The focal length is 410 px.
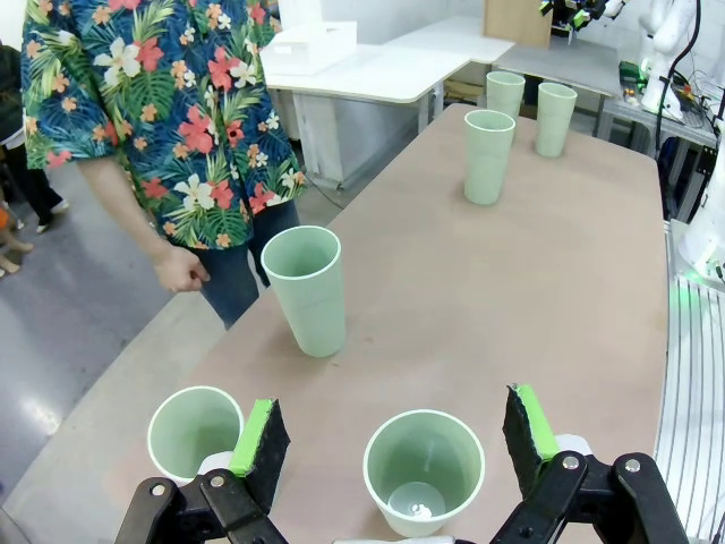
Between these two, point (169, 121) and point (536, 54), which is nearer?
point (169, 121)

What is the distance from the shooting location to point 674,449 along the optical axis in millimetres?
507

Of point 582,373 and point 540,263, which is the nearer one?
point 582,373

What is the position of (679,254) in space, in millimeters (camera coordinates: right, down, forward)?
(781, -64, 810)

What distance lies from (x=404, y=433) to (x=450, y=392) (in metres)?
0.18

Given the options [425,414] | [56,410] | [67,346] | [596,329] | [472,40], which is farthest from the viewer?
[472,40]

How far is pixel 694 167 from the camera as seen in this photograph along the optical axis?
1.52 m

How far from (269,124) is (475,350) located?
56.4cm

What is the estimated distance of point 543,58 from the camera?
178.5 centimetres

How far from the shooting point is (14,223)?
2.32m

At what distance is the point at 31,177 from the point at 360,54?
2.51 m

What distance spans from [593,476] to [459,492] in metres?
0.29

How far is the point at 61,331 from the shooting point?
1.79 m

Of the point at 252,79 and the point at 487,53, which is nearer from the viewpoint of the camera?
the point at 252,79

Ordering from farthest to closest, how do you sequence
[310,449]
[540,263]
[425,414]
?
[540,263] > [310,449] > [425,414]

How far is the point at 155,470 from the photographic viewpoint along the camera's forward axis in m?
0.42

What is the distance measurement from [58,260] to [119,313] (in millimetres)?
930

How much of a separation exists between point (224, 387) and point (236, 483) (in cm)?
45.7

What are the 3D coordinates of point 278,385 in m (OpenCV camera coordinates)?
(-0.112, 0.136, 0.511)

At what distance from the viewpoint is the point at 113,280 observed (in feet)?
6.69

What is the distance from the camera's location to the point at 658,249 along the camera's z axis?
0.64 metres

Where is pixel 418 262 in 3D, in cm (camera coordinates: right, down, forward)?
(8.6, -2.8, 65.4)

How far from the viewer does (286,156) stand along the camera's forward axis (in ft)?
2.69
